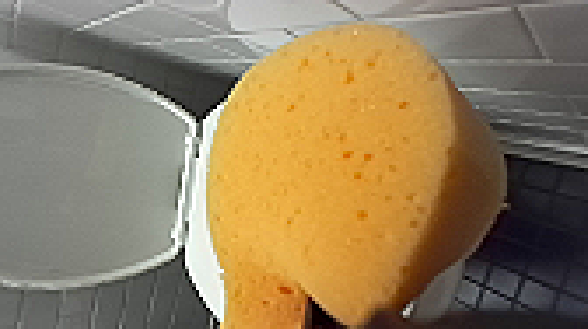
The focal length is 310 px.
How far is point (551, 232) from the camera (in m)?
0.539
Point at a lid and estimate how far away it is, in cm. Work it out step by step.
Position in the image: (99, 138)
Endpoints: (97, 75), (97, 281)
Size in pixels = 281 - 75 = 206 px
Actual size ≈ 35.2 cm
Depth = focal length * actual size / size in pixels = 310 * 35.2 / 206 = 53.0 cm
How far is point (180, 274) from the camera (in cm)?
99.0
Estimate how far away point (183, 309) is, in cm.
103.0
